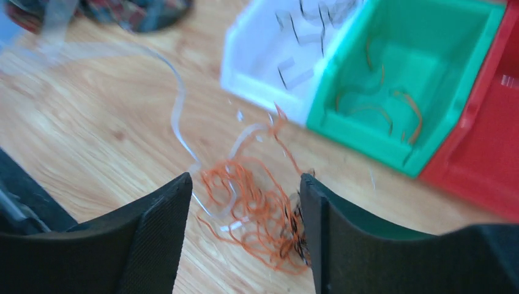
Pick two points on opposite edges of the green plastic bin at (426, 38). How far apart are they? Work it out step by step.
Physical span ≈ 12.2 cm
Edges: (343, 39), (468, 95)
Span in the image = √((468 - 343)² + (95 - 39)²) = 137 px
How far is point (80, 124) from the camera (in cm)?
38.8
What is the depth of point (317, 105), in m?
0.275
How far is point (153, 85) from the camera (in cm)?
39.1
